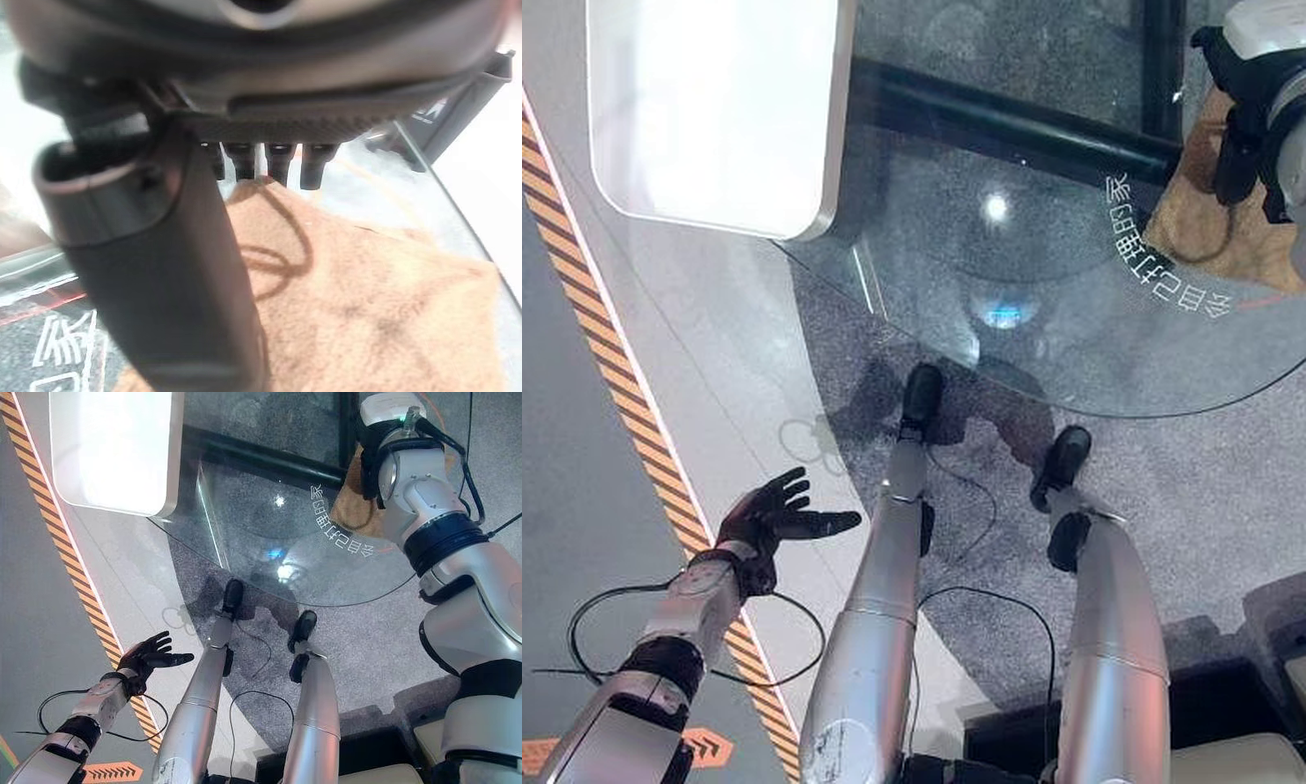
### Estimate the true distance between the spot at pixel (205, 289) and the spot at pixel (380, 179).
Roughly 254 millimeters.

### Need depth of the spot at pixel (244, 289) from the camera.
Roughly 80 millimeters.

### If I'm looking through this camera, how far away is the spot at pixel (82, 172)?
Roughly 48 millimeters.

